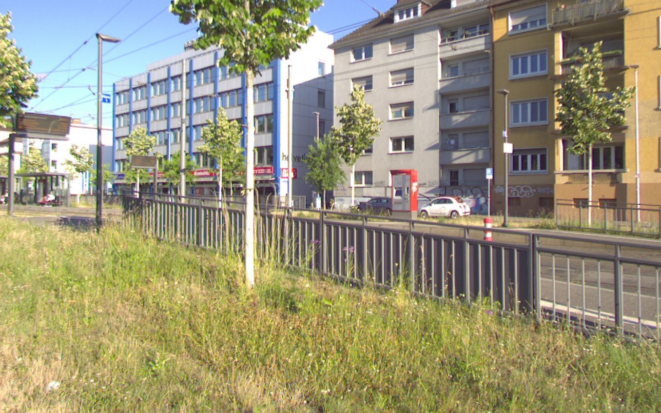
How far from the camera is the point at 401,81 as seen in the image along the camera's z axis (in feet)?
140

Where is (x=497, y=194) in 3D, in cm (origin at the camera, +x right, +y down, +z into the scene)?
(1208, -84, 3739)

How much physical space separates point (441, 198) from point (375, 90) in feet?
44.3

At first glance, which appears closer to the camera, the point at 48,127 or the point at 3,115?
the point at 3,115

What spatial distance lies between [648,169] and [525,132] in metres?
8.53

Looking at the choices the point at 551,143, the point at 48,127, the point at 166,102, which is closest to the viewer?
the point at 48,127

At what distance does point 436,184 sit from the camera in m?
40.6

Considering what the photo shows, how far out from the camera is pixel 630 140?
97.4ft

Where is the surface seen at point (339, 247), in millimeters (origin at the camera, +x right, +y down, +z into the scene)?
(119, 522, 6764)

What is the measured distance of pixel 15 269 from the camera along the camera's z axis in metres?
7.80

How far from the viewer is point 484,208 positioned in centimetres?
3818

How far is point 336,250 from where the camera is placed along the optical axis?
6.84m

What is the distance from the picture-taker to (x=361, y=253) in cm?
650

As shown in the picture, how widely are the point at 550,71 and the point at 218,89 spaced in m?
37.3

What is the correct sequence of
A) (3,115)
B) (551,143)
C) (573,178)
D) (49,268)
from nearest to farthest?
(49,268)
(3,115)
(573,178)
(551,143)

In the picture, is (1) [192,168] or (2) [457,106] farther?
(1) [192,168]

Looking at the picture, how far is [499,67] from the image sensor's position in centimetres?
3714

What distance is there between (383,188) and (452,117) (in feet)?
27.5

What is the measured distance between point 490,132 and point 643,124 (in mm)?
10407

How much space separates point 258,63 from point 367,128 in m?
17.7

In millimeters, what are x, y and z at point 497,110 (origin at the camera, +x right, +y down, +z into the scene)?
(12113, -6849, 37305)

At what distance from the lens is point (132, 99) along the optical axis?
7266cm

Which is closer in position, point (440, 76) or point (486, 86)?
point (486, 86)
